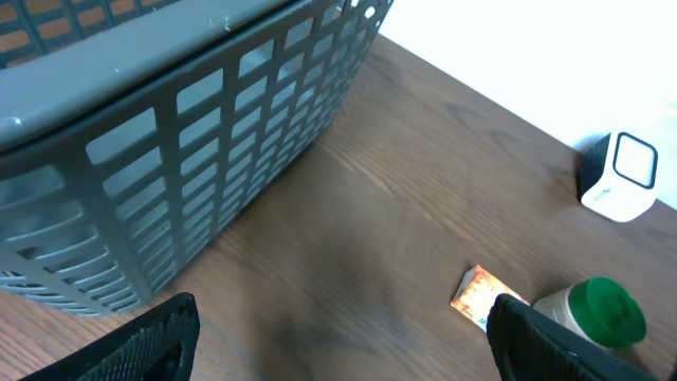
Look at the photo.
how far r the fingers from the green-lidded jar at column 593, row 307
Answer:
34.7 cm
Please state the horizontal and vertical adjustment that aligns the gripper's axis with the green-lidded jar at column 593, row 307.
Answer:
right 24.4 cm and down 17.4 cm
